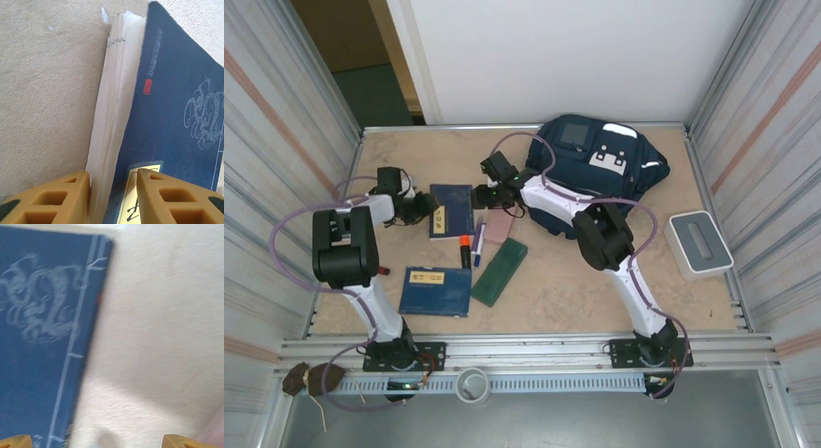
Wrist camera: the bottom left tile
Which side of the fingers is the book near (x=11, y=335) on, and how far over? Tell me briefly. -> 0.056 m to the left, approximately.
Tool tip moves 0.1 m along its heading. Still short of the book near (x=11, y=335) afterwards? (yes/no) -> No.
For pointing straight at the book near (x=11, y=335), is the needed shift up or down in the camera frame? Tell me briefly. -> Up.
